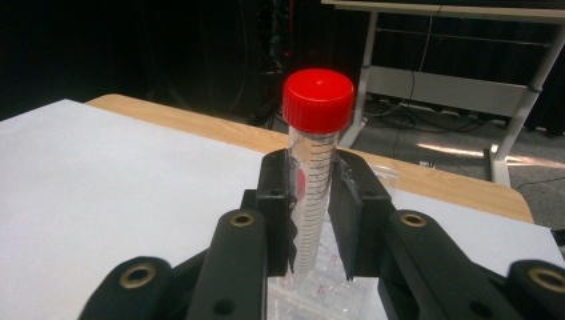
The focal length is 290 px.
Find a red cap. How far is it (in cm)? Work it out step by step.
Location: (317, 100)
Edge pixels: (283, 101), (353, 101)
Span in the image = 353 - 283 = 70 px
Actual span ≈ 1.7 cm
Distance = focal length × actual span / span in the image = 290 × 1.7 / 70 = 7.0 cm
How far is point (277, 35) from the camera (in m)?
1.983
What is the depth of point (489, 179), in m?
1.356
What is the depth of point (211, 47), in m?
1.486
